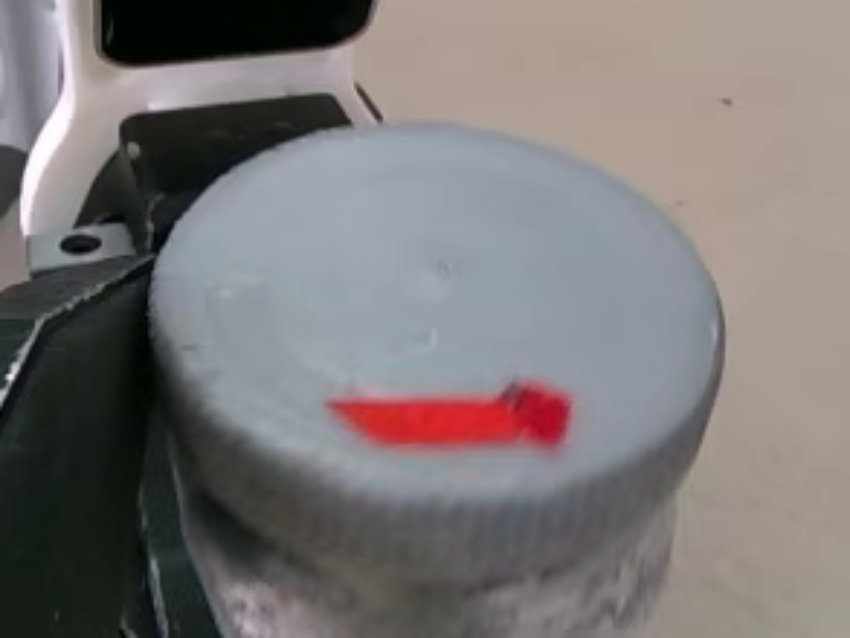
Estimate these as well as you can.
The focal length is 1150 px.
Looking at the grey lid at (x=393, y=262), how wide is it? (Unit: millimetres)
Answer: 46
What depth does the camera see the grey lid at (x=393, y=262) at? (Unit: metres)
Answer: 0.101
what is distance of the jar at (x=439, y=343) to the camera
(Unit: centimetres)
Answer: 9.3
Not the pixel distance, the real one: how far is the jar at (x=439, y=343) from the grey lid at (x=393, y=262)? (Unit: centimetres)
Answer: 1.1
